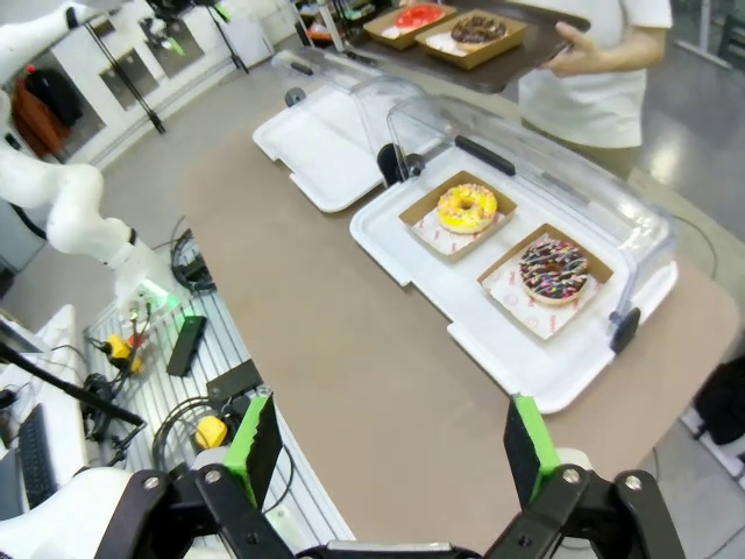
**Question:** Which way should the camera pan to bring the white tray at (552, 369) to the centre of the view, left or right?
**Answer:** right

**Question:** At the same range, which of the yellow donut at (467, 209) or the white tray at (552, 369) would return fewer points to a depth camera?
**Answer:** the yellow donut

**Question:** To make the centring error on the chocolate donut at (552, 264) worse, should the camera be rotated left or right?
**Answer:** left

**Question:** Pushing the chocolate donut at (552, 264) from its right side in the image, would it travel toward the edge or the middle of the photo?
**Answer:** the middle

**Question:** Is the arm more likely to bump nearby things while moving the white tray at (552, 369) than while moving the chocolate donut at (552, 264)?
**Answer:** yes

